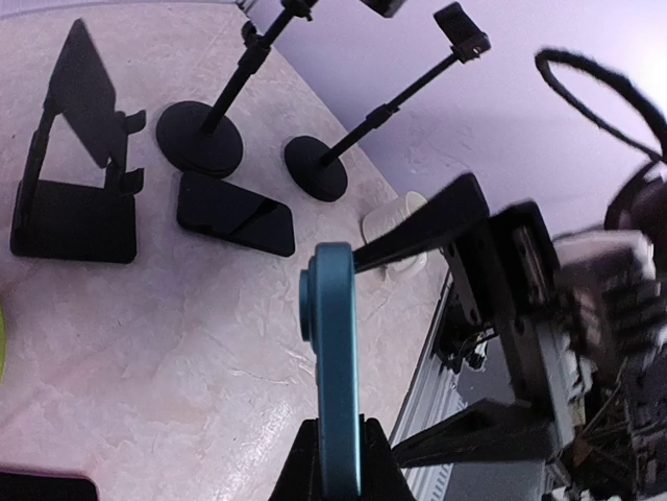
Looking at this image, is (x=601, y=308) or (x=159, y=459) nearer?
(x=601, y=308)

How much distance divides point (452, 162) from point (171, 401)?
65.3 cm

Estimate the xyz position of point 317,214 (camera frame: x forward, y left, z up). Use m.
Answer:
(0.500, 0.024, 0.050)

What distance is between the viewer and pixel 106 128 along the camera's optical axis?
182mm

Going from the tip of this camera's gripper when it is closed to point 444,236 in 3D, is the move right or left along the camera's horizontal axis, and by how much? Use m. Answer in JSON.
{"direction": "right", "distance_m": 0.047}

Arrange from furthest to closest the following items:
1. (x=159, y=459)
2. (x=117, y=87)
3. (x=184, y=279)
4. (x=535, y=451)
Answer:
(x=117, y=87) > (x=184, y=279) > (x=159, y=459) > (x=535, y=451)

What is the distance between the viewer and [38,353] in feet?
0.656

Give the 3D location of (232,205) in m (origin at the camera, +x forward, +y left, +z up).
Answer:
(0.391, 0.111, 0.050)

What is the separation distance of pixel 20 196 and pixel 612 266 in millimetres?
327

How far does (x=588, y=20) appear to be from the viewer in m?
0.455

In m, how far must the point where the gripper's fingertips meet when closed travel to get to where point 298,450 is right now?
0.022

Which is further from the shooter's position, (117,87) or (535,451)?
(117,87)

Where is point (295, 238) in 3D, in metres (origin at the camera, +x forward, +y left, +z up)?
(0.449, 0.048, 0.016)

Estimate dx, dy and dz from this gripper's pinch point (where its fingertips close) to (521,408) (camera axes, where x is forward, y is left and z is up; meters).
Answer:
(0.050, -0.085, -0.022)

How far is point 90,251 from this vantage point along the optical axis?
10.16 inches

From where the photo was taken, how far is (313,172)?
513 mm

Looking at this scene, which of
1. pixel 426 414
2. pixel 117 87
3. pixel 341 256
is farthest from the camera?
pixel 426 414

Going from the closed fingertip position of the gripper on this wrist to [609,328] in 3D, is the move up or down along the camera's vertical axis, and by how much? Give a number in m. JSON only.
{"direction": "up", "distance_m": 0.031}

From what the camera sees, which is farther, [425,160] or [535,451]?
[425,160]

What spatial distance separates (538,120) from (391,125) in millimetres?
298

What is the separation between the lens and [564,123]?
1.876ft

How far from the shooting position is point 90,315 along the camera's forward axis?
0.243m

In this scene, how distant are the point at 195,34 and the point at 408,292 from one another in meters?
0.541

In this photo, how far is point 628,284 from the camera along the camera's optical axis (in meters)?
0.075

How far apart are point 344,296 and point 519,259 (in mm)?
120

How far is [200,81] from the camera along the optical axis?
45.4 cm

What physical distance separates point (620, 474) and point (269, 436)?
369.5 cm
